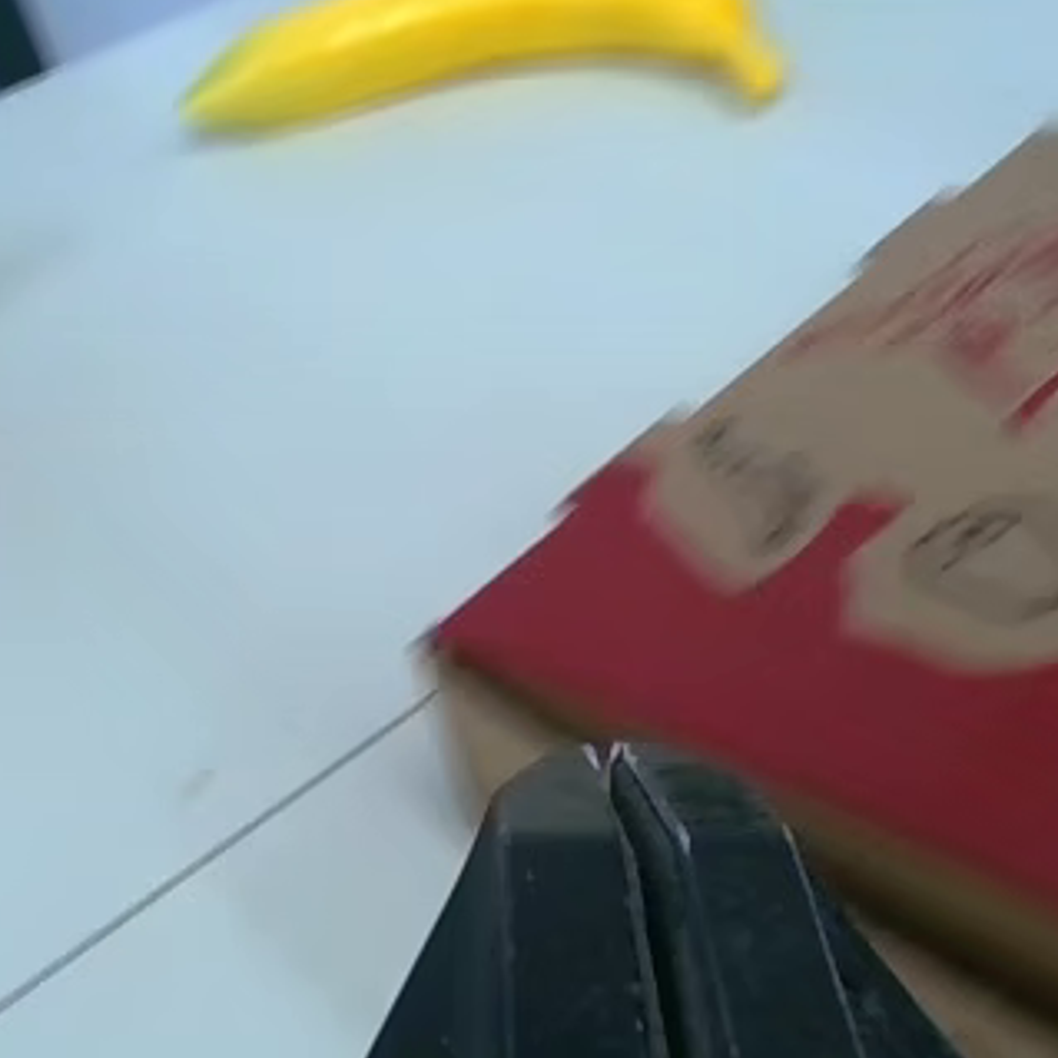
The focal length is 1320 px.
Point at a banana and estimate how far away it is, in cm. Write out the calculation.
Position in the image: (485, 8)
Opposite edges: (233, 45), (753, 14)
Size in pixels = √((753 − 233)² + (45 − 14)²) = 521 px
Actual size ≈ 17.6 cm
Distance = focal length × actual size ÷ size in pixels = 1320 × 17.6 ÷ 521 = 44.6 cm
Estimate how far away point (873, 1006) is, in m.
0.065
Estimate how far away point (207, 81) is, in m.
0.455
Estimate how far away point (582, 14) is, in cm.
43.6
